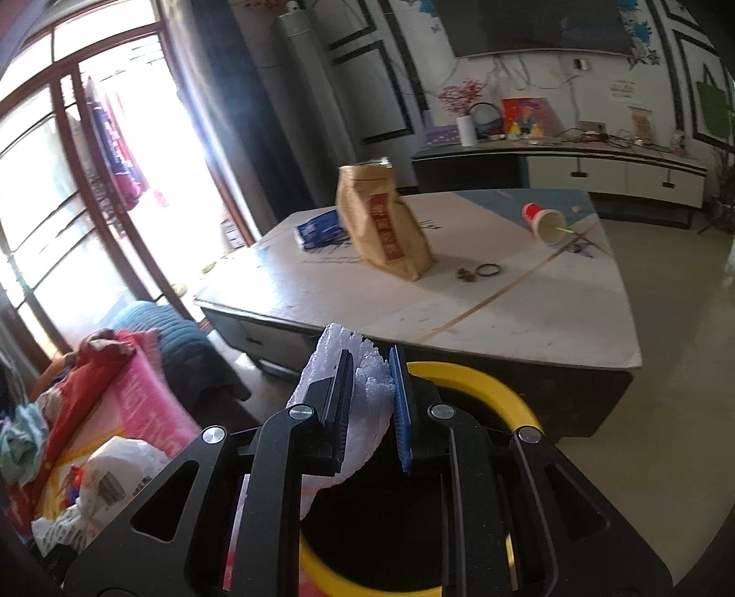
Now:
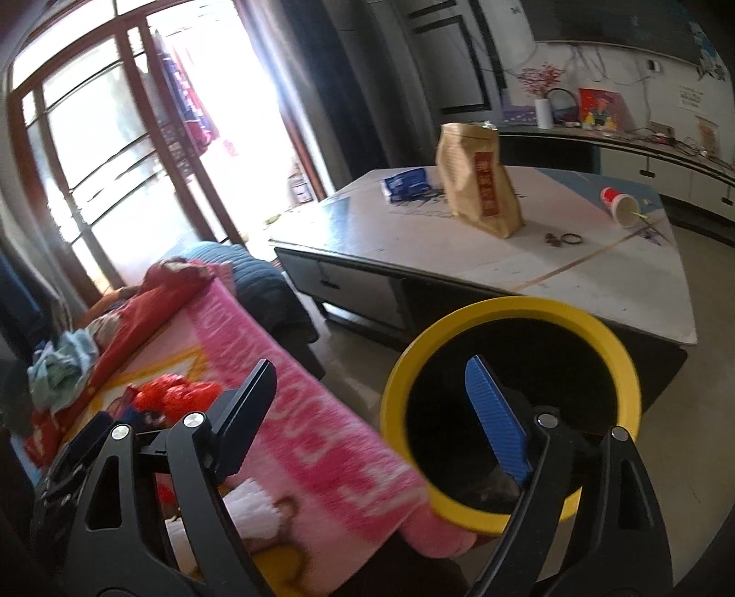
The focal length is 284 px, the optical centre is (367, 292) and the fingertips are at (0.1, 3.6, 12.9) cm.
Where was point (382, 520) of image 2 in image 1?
out of view
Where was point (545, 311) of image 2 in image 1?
[437, 376]
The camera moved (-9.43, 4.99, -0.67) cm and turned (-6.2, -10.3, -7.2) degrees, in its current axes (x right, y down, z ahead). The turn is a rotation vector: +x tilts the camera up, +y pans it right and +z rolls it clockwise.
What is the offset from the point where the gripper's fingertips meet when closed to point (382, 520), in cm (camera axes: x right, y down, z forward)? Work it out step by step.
In image 1: out of view, so can't triangulate
Depth ≈ 14.7 cm
Right of the camera ≈ 1.0 cm
Down from the camera ≈ 15.6 cm
Offset = (right, down, depth) - fingertips = (1.0, 15.6, 14.7) - (0.1, 3.6, 12.9) = (0.9, 12.0, 1.8) cm
Between the fingers? no
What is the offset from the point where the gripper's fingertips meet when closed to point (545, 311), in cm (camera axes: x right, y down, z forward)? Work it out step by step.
In image 1: (437, 376)
Lens distortion: too large to triangulate
Depth ≈ 29.2 cm
Right of the camera ≈ 21.3 cm
Down from the camera ≈ 2.3 cm
Offset = (right, down, depth) - fingertips = (21.3, 2.3, 29.2) - (0.1, 3.6, 12.9) = (21.2, -1.3, 16.3) cm
Between the fingers? no
